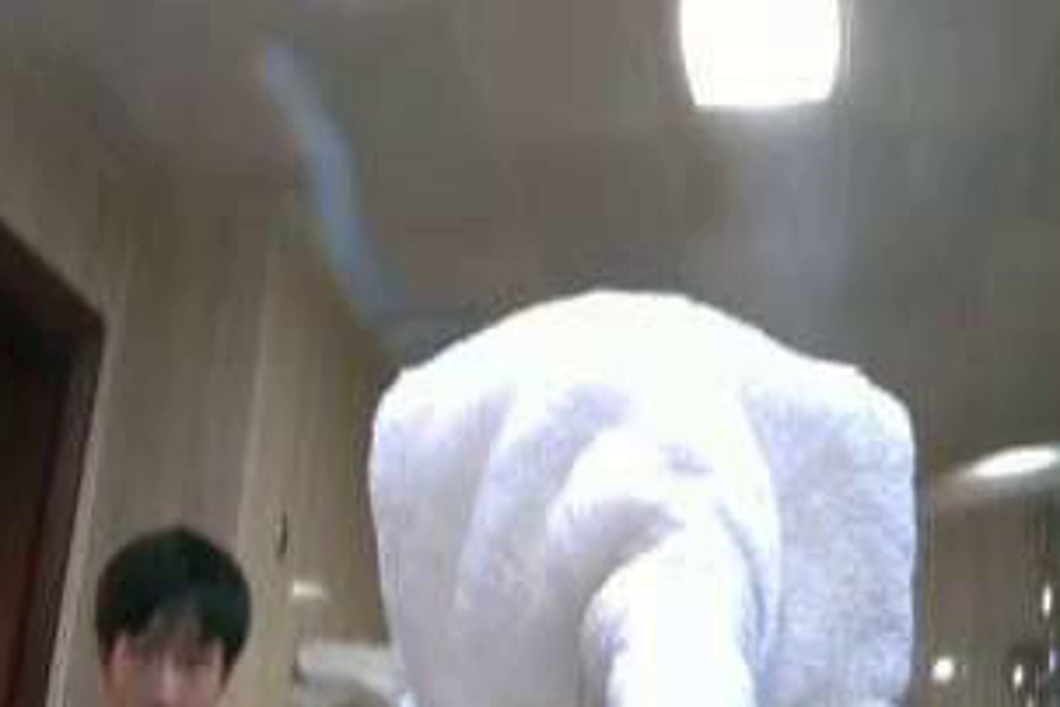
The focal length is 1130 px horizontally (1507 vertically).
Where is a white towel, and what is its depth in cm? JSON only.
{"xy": [645, 509], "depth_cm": 20.1}
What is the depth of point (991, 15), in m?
1.674
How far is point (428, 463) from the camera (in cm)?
23.0
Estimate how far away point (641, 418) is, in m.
0.213
